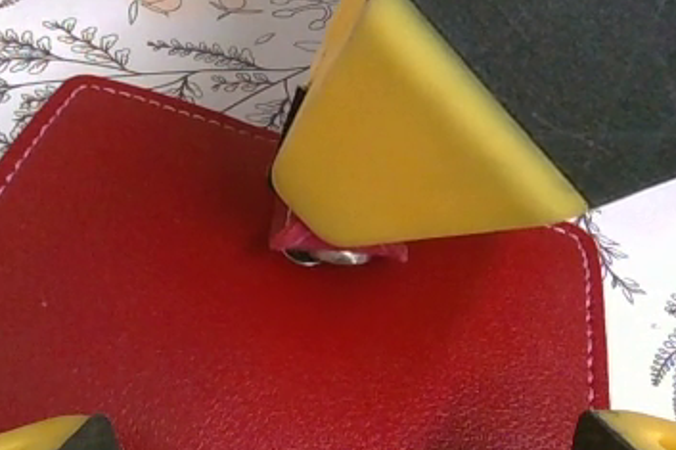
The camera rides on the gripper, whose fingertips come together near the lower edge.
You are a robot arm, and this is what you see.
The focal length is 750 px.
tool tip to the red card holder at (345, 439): 1.3 centimeters
